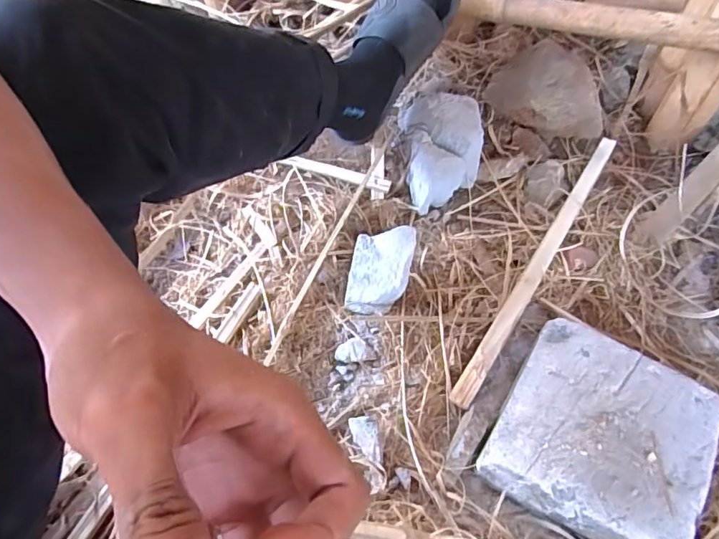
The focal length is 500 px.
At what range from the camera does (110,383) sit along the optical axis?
6.19 inches

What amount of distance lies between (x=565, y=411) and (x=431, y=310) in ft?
0.688

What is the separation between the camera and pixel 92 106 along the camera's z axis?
1.011ft

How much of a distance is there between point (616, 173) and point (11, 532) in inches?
34.58

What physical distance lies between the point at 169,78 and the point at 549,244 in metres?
0.542

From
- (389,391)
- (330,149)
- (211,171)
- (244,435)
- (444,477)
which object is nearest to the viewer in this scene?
(244,435)

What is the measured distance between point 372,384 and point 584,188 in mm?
447

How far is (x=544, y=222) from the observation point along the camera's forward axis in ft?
2.465

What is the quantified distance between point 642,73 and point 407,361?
0.808 meters

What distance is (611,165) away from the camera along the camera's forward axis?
2.710 ft

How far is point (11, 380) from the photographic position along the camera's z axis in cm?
32.0

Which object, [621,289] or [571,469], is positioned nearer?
[571,469]

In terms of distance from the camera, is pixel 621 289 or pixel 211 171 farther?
pixel 621 289

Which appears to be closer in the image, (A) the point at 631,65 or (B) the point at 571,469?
(B) the point at 571,469

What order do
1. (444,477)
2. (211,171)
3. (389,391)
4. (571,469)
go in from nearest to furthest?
1. (211,171)
2. (571,469)
3. (444,477)
4. (389,391)

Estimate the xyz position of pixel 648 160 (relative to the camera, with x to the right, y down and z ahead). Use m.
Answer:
(0.510, -0.191, 0.867)

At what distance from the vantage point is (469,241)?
2.367 ft

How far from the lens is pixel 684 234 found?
73.4cm

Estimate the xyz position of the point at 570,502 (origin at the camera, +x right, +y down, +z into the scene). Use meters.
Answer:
(0.204, 0.224, 0.476)

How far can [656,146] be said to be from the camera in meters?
0.856

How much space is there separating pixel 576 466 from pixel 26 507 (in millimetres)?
468

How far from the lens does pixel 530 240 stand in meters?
0.732

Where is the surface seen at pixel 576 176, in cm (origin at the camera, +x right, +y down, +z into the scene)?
(35.8, -15.3, 81.4)
